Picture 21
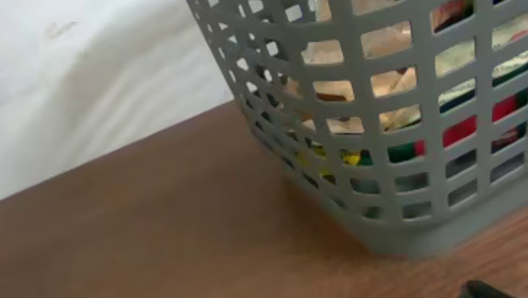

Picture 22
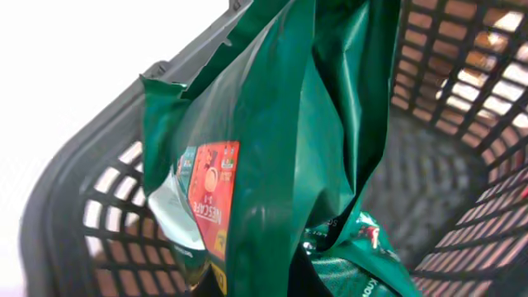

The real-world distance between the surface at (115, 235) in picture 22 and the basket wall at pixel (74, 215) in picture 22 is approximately 4.4 cm.
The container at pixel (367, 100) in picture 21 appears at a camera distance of 23.6 cm.
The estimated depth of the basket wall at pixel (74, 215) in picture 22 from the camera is 24.5 cm.
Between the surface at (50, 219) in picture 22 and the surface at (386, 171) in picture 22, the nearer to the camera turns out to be the surface at (50, 219) in picture 22.
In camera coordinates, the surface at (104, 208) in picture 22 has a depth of 26.7 cm.
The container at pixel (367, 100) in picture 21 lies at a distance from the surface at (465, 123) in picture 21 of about 6.6 cm.
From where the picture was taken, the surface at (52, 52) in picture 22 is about 29.3 cm away.
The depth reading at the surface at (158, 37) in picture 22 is 34.8 cm.
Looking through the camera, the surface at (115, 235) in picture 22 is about 27.3 cm away.
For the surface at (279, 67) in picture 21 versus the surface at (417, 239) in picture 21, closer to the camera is the surface at (279, 67) in picture 21.
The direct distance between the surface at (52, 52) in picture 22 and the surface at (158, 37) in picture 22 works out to 11.6 cm.
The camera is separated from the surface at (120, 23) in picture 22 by 31.4 cm.
